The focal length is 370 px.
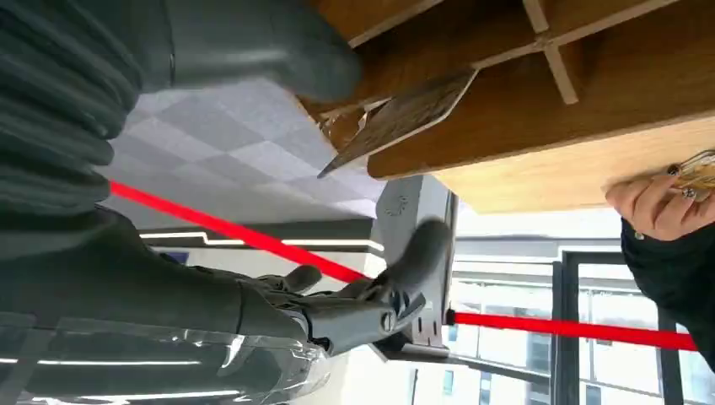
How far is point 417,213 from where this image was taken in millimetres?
1311

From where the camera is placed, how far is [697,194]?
379mm

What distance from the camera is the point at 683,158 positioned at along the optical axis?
14.25 inches

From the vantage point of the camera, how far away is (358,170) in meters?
2.426

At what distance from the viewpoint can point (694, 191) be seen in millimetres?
379

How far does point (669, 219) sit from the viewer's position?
0.388 m
